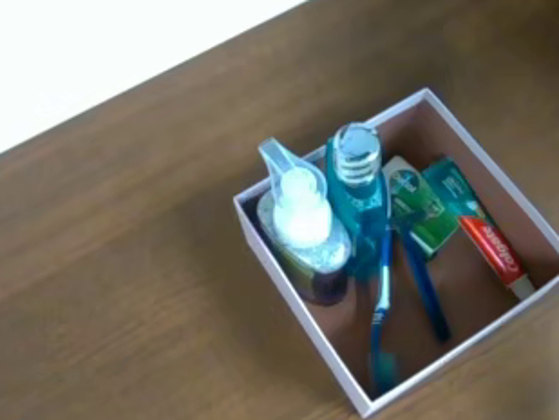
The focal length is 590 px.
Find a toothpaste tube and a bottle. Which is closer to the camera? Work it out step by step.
Toothpaste tube: at (445, 180), depth ~ 51.7 cm
Bottle: at (304, 232), depth ~ 41.1 cm
Comparison: 41.1 < 51.7
Closer to the camera: bottle
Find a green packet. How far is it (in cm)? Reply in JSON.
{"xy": [418, 205], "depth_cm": 52.4}
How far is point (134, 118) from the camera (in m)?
0.602
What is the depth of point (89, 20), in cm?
52.3
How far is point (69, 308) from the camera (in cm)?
52.8
